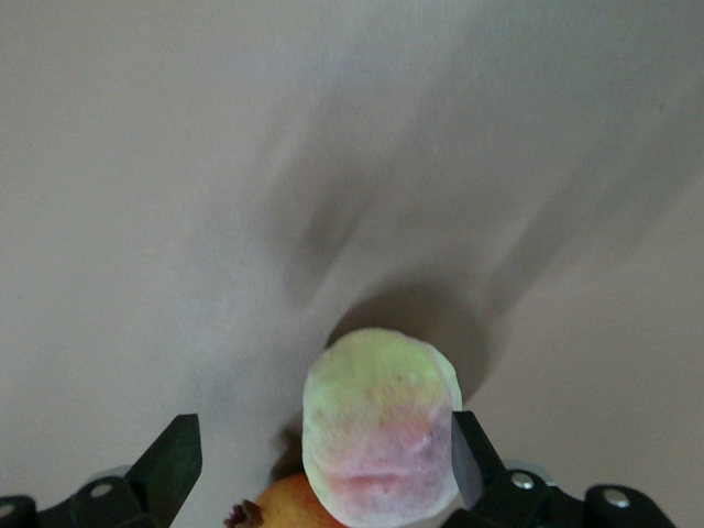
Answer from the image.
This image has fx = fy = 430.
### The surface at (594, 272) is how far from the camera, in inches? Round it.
7 inches

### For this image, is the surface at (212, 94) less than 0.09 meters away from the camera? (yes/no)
no

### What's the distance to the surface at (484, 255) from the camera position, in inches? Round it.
7 inches

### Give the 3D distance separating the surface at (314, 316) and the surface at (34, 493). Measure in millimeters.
207 millimeters

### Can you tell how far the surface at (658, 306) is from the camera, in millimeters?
187 millimeters

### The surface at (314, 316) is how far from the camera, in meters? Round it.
0.20 meters

